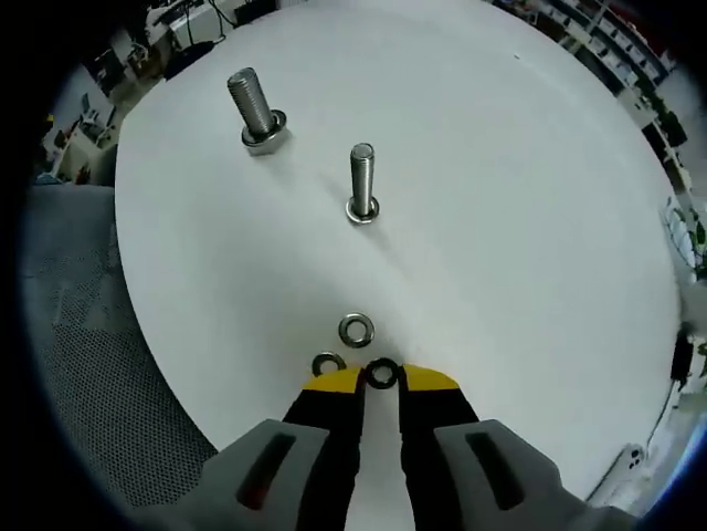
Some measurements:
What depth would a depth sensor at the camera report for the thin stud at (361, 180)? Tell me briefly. Roughly 97 mm from the viewpoint.
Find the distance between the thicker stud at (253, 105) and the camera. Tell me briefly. The thicker stud at (253, 105) sits about 109 mm away.
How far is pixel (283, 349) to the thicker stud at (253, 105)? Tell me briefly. About 152 mm, straight-line.
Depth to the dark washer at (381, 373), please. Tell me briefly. About 121 mm.
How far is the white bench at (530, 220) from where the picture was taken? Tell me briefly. I'd say 144 mm.
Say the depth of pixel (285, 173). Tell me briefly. Approximately 144 mm.
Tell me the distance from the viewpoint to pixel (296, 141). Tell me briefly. Maybe 150 mm.
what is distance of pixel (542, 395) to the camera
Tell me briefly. Approximately 118 mm.
